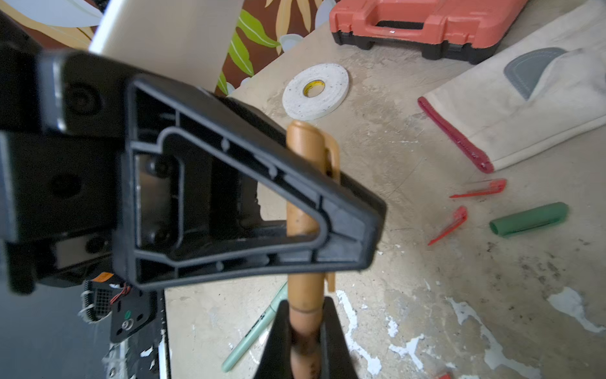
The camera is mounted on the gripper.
### What is the depth value of the orange tool case at column 426, row 18? No need to be exact. Answer in a sentence.
It's 0.32 m away.

### Distance of the surface at column 403, row 25 from camera < 0.15 m? Write 1 for yes and 0 for no.
0

### Depth reading at the work glove at column 543, row 107? No need to be exact. Tell me briefly.
Somewhere near 0.24 m.

### how far away is the tape roll at column 332, row 86 from the camera in this shot
No need to be exact. Answer in a sentence.
The depth is 0.37 m.

